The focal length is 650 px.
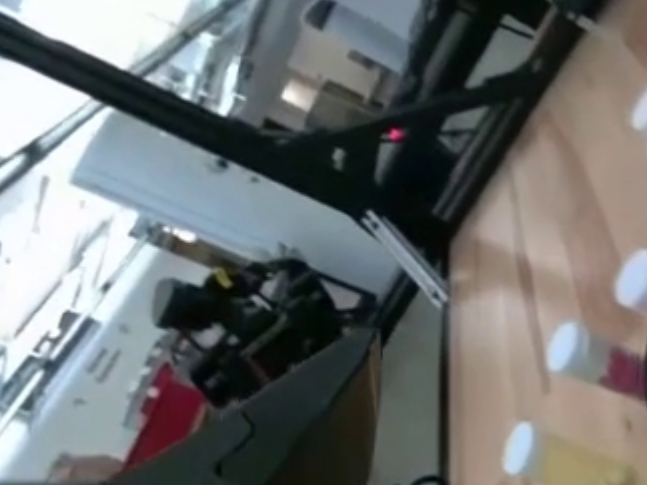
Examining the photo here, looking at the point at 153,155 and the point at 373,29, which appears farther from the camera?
the point at 153,155

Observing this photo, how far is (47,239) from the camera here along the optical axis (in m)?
5.255

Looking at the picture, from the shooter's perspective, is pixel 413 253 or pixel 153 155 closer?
pixel 413 253

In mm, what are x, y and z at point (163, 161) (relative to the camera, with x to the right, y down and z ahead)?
(-1183, -619, 5264)

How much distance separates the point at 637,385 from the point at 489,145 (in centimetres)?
50.8

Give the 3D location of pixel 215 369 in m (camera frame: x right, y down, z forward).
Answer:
(-0.128, 0.158, 0.839)

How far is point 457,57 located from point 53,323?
15.408 ft

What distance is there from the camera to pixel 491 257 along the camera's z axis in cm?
64.4

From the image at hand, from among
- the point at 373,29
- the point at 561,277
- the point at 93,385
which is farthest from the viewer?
the point at 93,385

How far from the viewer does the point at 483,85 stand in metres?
0.713

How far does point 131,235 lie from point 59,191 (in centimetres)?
58.7

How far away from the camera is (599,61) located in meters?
0.578

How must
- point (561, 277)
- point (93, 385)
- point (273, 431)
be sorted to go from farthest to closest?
point (93, 385), point (561, 277), point (273, 431)

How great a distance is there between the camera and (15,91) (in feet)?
16.177

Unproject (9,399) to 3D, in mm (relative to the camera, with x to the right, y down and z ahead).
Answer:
(-2186, 1121, 5082)

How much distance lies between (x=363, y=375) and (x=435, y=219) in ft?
2.540

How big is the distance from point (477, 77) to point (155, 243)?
4609 millimetres

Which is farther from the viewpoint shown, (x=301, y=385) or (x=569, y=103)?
(x=569, y=103)

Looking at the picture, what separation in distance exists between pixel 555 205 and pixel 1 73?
197.64 inches

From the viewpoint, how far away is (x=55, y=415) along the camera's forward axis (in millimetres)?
5062

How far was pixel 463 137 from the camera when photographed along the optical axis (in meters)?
0.920

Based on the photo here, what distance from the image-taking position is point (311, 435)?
2.83 inches

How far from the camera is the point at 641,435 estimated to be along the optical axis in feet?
0.995
